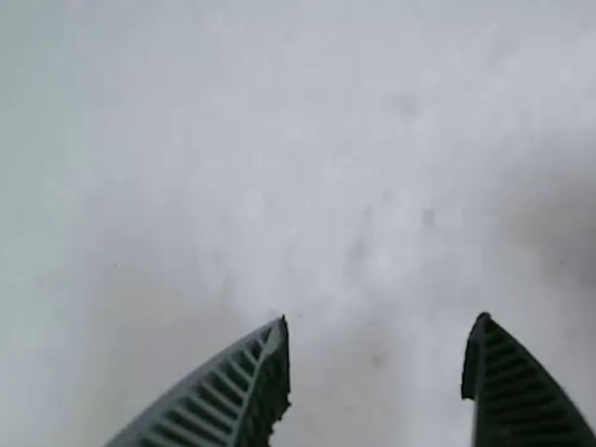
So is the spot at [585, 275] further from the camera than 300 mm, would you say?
No.

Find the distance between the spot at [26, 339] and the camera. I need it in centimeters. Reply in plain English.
The spot at [26, 339] appears at a camera distance of 22.0 cm.

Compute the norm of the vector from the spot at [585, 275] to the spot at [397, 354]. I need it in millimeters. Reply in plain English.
As the crow flies, the spot at [585, 275] to the spot at [397, 354] is 59 mm.

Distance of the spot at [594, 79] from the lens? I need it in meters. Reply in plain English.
The spot at [594, 79] has a depth from the camera of 0.172 m.

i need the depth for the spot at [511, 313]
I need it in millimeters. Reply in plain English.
The camera is separated from the spot at [511, 313] by 161 mm.

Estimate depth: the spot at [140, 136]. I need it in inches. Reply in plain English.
Relative to the camera, the spot at [140, 136] sits at a depth of 9.2 in.

